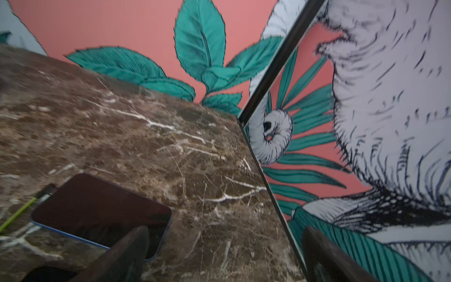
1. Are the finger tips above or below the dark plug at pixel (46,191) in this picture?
below
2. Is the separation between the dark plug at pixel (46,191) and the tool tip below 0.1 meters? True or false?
false
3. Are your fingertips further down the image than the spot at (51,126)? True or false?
true
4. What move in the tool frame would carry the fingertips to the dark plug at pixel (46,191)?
left by 0.226 meters / down by 0.051 meters / forward by 0.090 meters
